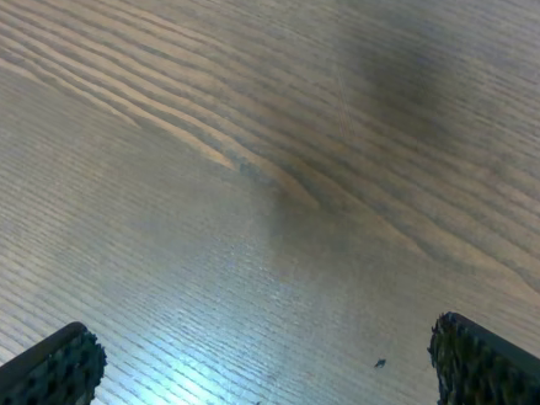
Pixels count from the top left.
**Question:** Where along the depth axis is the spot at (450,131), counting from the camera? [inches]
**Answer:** roughly 10.5 in

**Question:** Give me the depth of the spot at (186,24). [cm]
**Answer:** roughly 28.5 cm

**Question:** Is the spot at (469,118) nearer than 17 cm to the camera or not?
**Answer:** no

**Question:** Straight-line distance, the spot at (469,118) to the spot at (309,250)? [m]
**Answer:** roughly 0.139 m

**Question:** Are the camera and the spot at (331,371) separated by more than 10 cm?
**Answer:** yes

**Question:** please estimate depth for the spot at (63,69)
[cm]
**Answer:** roughly 28.1 cm

